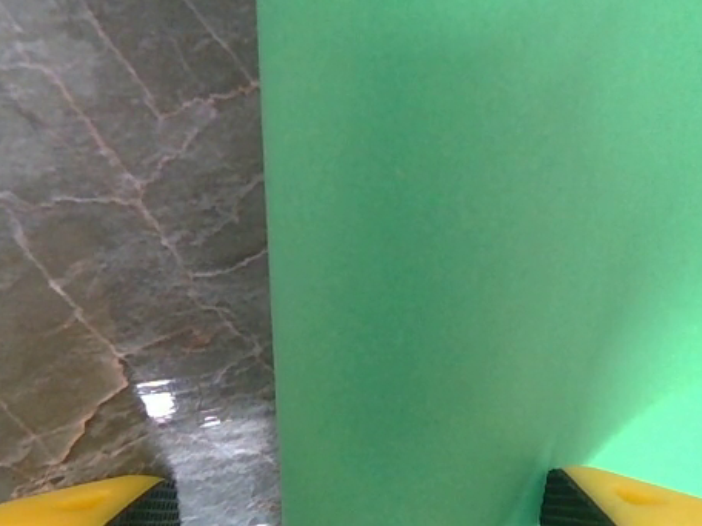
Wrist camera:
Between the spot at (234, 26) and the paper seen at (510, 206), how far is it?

4.1 cm.

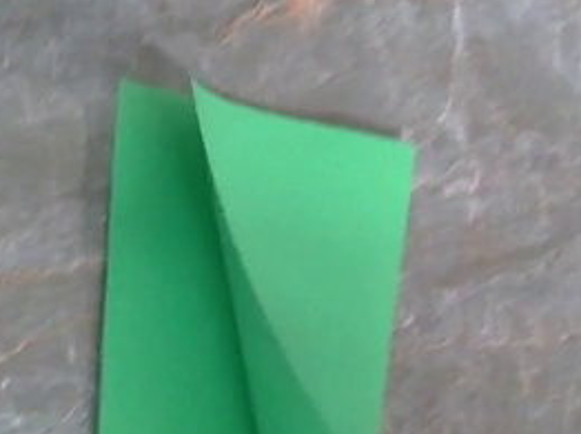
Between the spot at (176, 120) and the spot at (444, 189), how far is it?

10.1 cm.

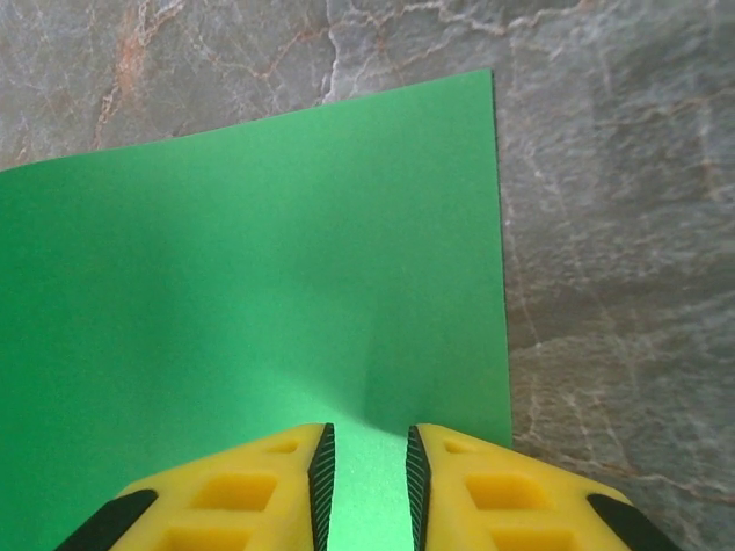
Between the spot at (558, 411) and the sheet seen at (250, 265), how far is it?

6.7 cm.

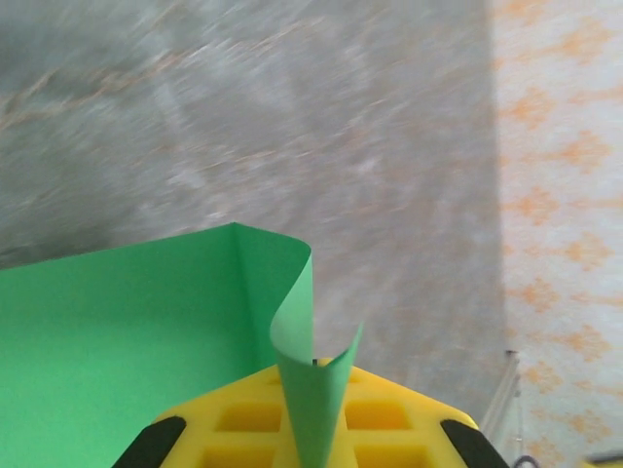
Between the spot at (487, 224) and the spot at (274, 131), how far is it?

39.1 cm.

